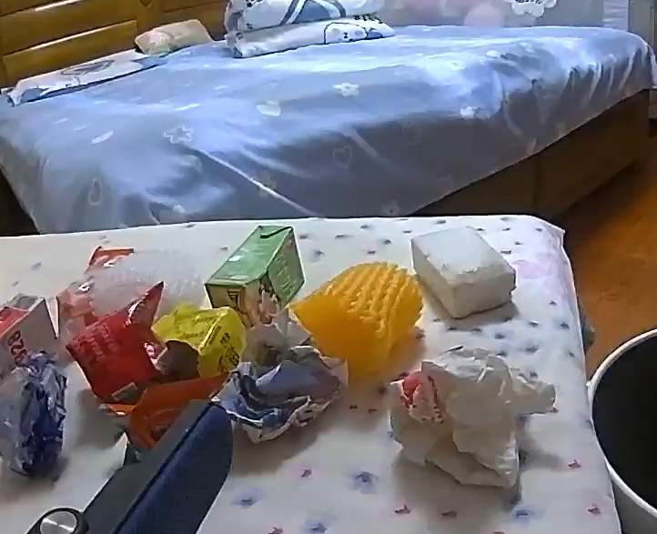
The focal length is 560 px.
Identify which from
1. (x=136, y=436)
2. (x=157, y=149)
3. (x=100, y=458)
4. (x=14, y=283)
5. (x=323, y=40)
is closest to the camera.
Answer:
(x=136, y=436)

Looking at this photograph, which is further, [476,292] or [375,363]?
[476,292]

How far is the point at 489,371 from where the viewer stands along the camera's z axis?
0.763 feet

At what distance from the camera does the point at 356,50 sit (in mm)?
1604

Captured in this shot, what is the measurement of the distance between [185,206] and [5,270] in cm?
24.9

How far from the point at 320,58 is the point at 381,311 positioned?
1342 millimetres

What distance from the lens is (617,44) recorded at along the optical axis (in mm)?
1465

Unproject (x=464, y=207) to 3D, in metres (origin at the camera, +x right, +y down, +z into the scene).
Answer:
(0.273, -0.119, 1.103)

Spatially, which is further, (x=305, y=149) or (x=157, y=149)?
(x=305, y=149)

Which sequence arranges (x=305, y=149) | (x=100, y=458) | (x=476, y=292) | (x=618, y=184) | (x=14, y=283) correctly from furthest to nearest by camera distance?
(x=618, y=184), (x=305, y=149), (x=14, y=283), (x=476, y=292), (x=100, y=458)

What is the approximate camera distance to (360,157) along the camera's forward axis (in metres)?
0.868

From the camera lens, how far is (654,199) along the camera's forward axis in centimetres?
156.0

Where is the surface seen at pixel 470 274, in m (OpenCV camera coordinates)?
(0.092, 0.005, 0.356)

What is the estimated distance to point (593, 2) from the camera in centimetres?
169.1

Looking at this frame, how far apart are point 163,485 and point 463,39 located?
69.17 inches

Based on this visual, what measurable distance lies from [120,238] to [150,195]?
12.2cm

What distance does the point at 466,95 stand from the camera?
3.364 ft

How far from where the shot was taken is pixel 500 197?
46.73 inches

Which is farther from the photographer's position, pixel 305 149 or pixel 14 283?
pixel 305 149

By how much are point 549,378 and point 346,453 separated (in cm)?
12.1

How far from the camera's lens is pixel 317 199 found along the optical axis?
2.715ft

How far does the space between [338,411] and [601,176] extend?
1515 mm

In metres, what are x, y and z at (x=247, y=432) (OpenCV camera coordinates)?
(-0.045, 0.086, 0.286)
